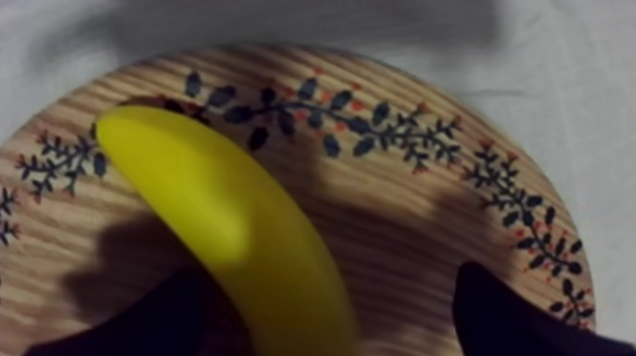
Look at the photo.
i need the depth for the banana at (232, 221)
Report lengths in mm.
Around 95 mm

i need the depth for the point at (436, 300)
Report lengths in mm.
Around 145 mm

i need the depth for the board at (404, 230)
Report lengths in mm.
Around 138 mm

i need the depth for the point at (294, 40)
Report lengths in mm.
Around 128 mm

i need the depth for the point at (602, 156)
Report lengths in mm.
Around 156 mm

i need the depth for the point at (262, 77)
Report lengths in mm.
Around 122 mm

